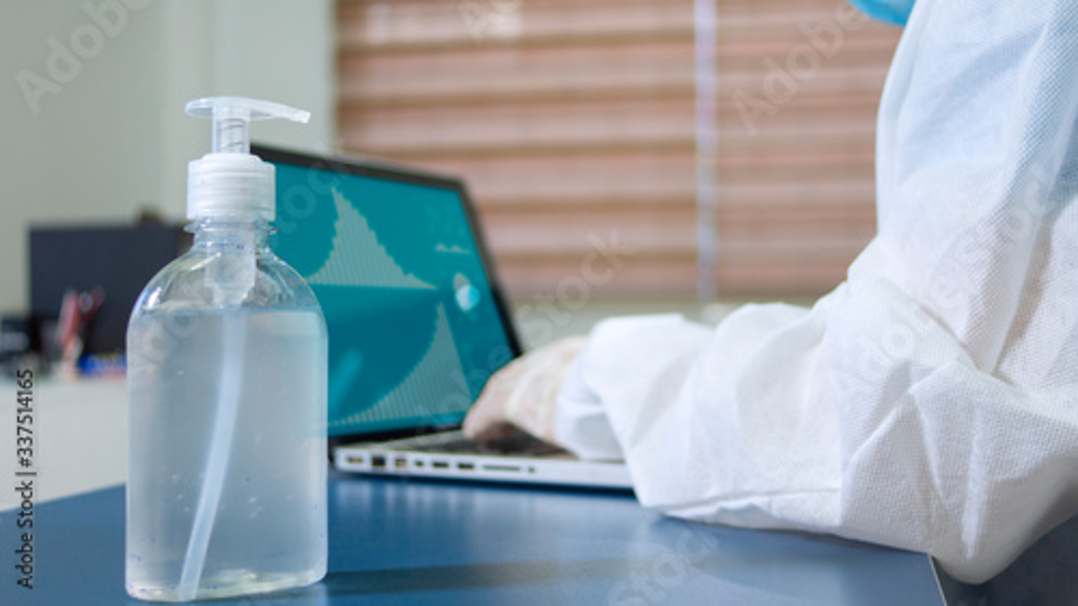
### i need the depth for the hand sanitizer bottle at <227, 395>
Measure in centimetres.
59.7 cm

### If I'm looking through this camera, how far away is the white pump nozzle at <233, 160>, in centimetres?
59.2 cm

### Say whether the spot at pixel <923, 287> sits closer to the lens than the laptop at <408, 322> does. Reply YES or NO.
YES

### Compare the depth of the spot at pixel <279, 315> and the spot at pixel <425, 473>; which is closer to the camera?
the spot at pixel <279, 315>

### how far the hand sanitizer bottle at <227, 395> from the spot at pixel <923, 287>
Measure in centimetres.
31.2 cm

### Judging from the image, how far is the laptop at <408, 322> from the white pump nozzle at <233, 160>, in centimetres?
39.7 cm

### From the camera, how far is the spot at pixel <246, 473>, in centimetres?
59.9 cm

